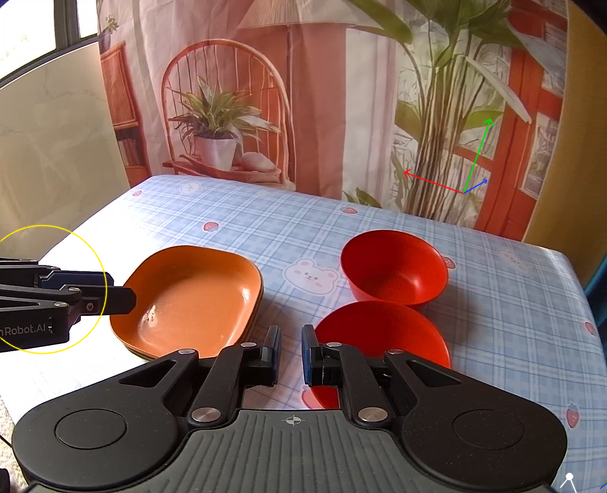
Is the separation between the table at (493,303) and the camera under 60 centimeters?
Yes.
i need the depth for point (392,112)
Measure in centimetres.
42.1
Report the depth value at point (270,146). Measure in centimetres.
58.6
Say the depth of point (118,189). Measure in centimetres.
104.2
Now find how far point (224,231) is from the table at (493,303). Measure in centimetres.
39.1
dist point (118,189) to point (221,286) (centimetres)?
105.1
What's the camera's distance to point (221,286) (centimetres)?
31.4
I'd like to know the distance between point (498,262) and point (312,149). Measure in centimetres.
40.8
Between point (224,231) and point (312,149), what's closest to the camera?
point (224,231)
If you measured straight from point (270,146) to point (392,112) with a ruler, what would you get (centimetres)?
27.6
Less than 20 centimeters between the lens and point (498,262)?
No.
